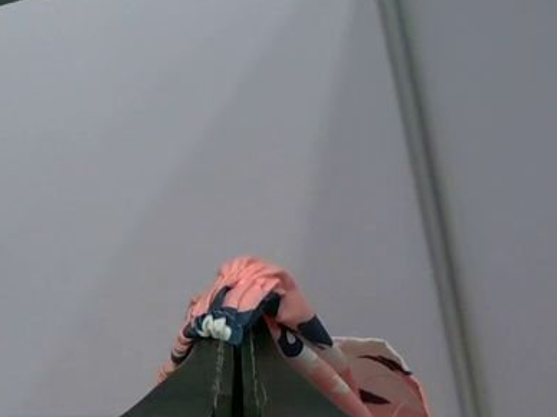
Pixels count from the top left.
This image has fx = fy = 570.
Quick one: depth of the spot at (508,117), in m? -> About 0.599 metres.
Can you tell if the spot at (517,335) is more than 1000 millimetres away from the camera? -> no
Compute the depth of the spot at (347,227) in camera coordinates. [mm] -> The depth is 773 millimetres.
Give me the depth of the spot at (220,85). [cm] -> The camera is 72.2 centimetres from the spot at (220,85).
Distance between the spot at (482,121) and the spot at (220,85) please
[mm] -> Roughly 314 millimetres in a straight line.
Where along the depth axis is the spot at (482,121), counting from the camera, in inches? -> 25.1 inches.
